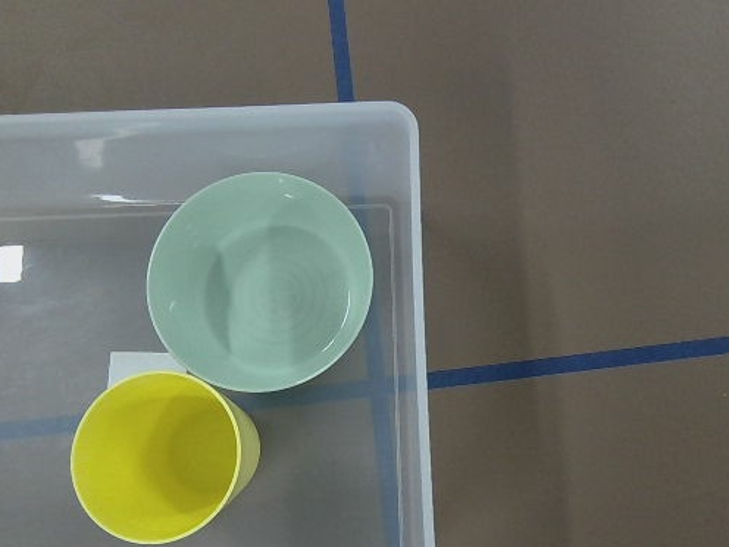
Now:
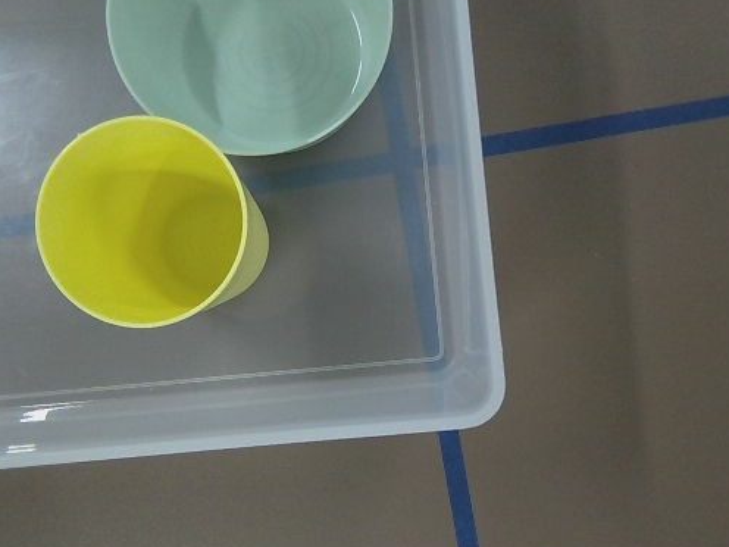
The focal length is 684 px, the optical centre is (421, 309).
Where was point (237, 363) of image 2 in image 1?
out of view
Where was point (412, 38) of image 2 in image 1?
[391, 288]
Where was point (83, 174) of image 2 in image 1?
[113, 407]
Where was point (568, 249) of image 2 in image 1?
[515, 469]
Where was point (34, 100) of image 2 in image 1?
[79, 324]
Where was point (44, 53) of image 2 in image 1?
[92, 286]
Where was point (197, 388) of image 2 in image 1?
out of view
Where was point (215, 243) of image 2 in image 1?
[215, 451]
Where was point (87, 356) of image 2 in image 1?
[95, 545]
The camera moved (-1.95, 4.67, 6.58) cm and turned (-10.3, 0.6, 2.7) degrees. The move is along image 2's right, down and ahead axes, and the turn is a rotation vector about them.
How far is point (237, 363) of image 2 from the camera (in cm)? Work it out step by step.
Same point in image 1: out of view, so can't triangulate
Estimated depth ≈ 32.8 cm
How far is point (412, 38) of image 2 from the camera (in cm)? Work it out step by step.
Same point in image 1: (391, 288)
Lens distortion: small
Without the rotation = (391, 288) rotated by (10.3, -0.6, -2.7) degrees = (379, 165)
Disparity in y = 165 − 38 = 127 px
Pixels from centre = 165 − 309 = -144 px
Depth = (focal length × move down − pixels from centre × move ahead) / disparity = (684 × 4.67 − (-144) × 6.58) / 127 = (3194.28 − (-947.52)) / 127 = 4141.8 / 127 = 32.6 cm
